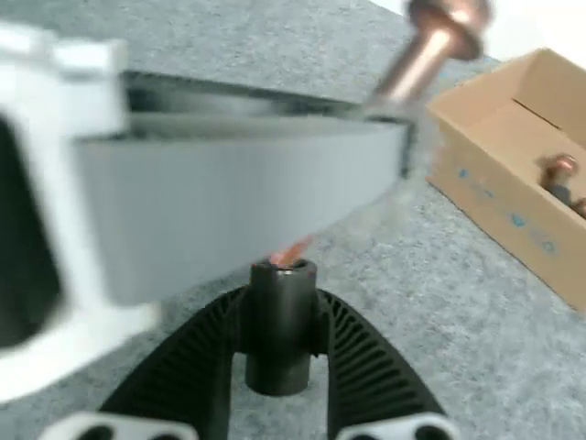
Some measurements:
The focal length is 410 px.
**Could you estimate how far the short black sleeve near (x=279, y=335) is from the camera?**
11.4 centimeters

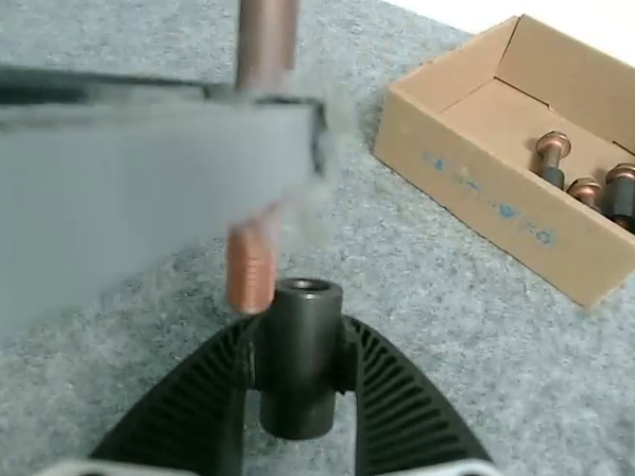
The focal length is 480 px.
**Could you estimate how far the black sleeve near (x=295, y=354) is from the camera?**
11.3 centimeters

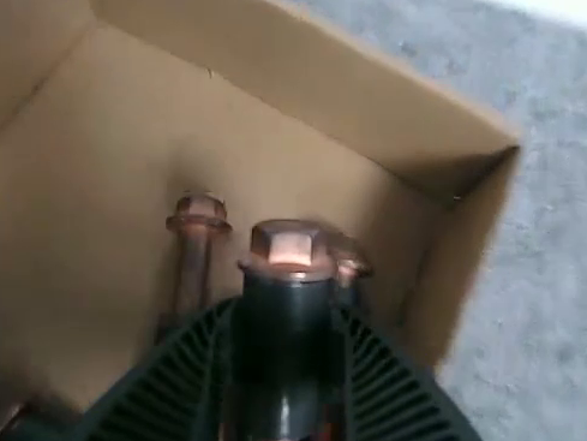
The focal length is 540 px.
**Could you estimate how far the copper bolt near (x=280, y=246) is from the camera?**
11.4 centimeters

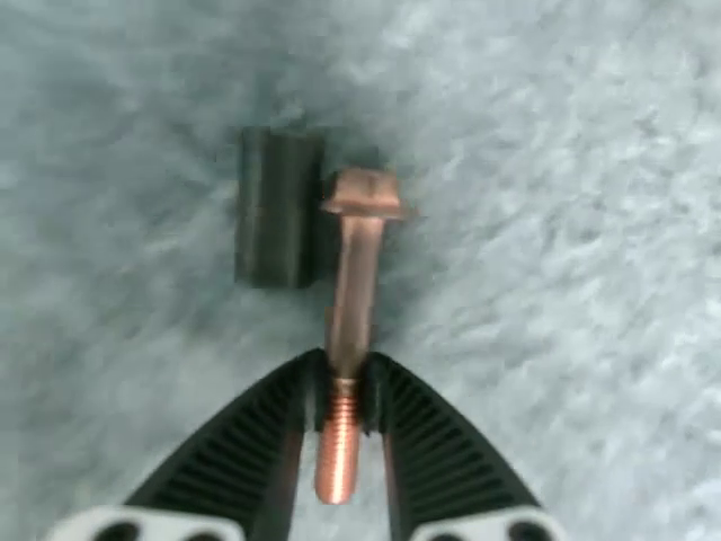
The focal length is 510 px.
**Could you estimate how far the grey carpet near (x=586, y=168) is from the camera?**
12.1 centimeters

